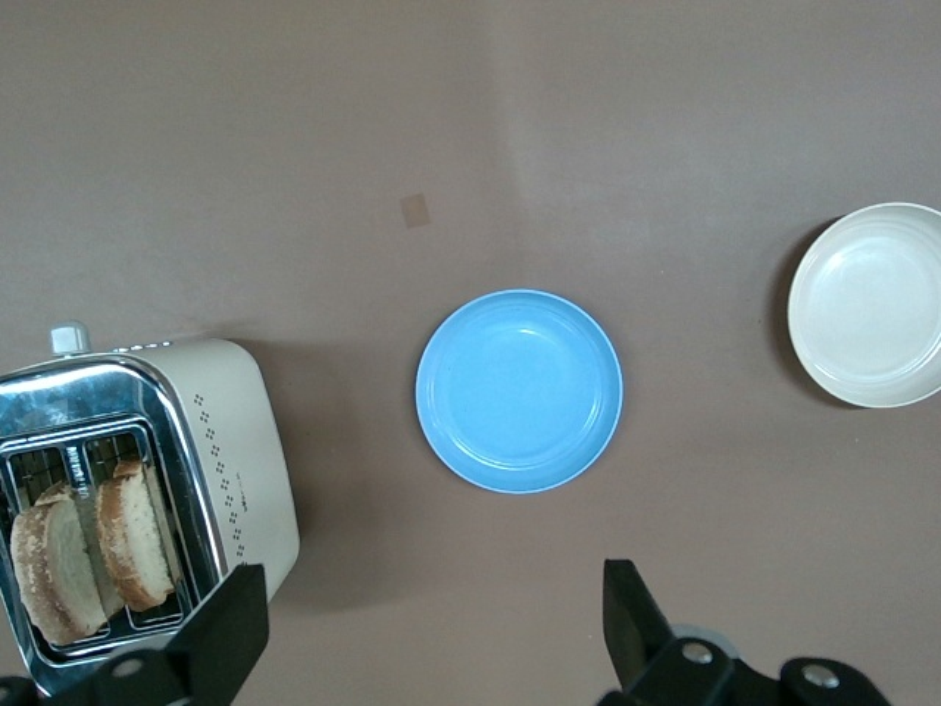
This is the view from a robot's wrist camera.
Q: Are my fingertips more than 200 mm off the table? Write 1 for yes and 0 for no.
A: 1.
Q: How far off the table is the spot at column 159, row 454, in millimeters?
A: It's 180 mm up.
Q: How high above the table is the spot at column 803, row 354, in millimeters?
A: It's 19 mm up.
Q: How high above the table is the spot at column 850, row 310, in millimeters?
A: It's 19 mm up.
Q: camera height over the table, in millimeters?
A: The camera is at 565 mm.
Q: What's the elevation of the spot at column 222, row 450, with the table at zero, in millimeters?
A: Its height is 136 mm.
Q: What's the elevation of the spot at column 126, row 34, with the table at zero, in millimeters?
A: Its height is 0 mm.
